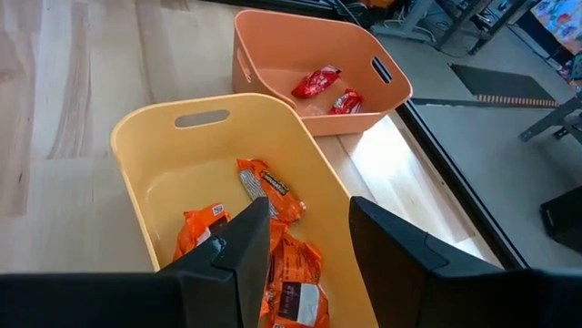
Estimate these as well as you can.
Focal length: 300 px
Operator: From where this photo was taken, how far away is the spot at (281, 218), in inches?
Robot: It's roughly 10.1 in from the lens.
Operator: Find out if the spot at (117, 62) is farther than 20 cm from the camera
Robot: Yep.
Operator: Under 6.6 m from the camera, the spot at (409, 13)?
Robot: Yep.
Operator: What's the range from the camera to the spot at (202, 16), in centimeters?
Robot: Roughly 43.6 cm.
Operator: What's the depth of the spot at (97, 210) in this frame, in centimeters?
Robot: 23.4 cm, roughly.
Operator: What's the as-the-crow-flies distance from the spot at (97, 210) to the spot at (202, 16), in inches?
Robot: It's about 12.8 in.
